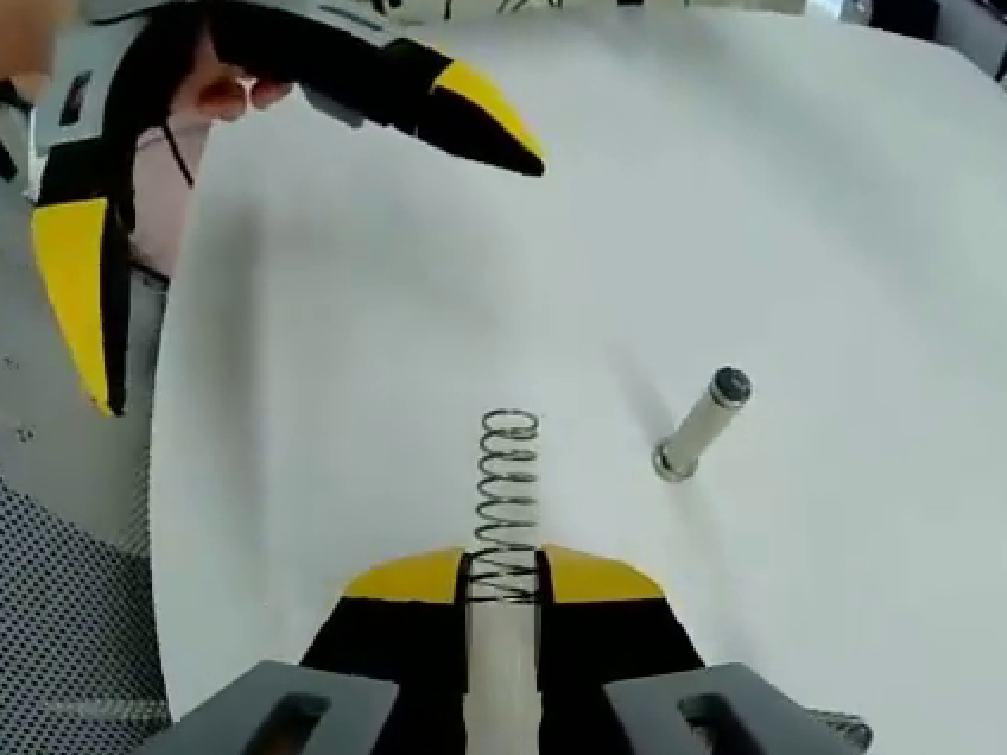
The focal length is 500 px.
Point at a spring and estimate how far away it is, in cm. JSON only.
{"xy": [504, 578], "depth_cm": 11.8}
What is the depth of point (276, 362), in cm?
19.9
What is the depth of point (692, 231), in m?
0.234
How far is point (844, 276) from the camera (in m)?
0.216
